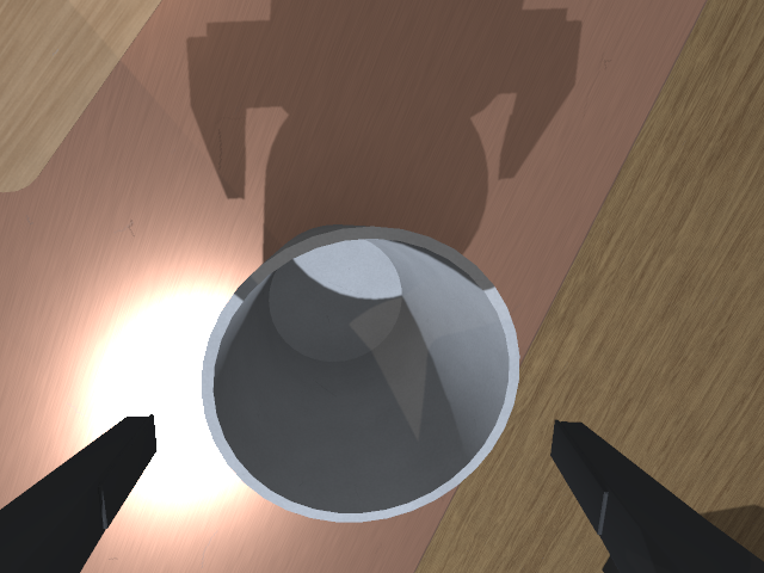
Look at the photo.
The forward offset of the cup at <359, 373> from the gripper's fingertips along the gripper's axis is 0.085 meters.
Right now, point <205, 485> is 0.136 meters from the gripper tips.
